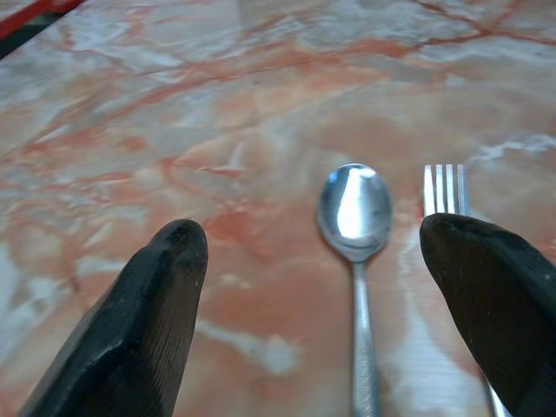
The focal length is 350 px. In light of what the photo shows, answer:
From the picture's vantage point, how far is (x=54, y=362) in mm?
56

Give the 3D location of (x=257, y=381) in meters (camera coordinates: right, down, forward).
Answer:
(-0.009, 0.074, 0.145)

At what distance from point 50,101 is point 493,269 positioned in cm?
40.2

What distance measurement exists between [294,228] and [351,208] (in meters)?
0.035

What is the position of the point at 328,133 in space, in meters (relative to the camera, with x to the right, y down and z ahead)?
(0.038, -0.054, 0.262)

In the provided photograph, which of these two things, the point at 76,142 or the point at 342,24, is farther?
the point at 342,24

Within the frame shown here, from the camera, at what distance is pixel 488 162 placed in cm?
22.5

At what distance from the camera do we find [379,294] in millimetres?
167

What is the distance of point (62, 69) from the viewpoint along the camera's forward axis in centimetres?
39.6

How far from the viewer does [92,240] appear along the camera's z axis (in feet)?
0.685

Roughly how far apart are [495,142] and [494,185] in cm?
4.7

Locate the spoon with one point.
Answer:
(355, 226)

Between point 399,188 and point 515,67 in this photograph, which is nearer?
point 399,188

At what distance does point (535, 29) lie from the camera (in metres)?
0.358

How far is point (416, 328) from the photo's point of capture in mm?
154

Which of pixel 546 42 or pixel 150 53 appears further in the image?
pixel 150 53

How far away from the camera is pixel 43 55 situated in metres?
0.436

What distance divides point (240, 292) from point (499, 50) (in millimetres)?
339
